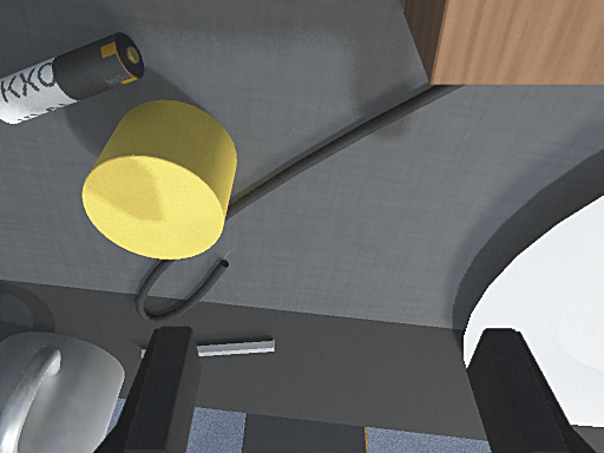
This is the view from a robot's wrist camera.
[request] For this image, is the cylinder at (163,181) less than 80 mm away from the camera?
[reply] no
[request] hey which is further back, the mug at (61,395) or the battery at (70,78)
[reply] Of the mug at (61,395) and the battery at (70,78), the one farther from the camera is the mug.
[request] If I'm looking through this camera, how far away is the spot at (479,70)?
[reply] From the viewpoint of this photo, the spot at (479,70) is 100 mm away.
[request] I'm trying to figure out how much farther back the spot at (225,425) is than the spot at (471,70). Any idea?
[reply] Depth-wise, the spot at (225,425) exceeds the spot at (471,70) by 2311 mm.
[request] What's the 3D distance the mug at (61,395) to the cylinder at (163,181)?
[reply] The distance of the mug at (61,395) from the cylinder at (163,181) is about 173 mm.
[request] What distance is the spot at (185,320) from the camera at?
[reply] The spot at (185,320) is at a depth of 252 mm.
[request] I'd like the distance from the camera to the spot at (38,223).
[reply] The camera is separated from the spot at (38,223) by 202 mm.
[request] How far is the spot at (539,220) from me, looking through this camera?
[reply] The spot at (539,220) has a depth from the camera of 192 mm.
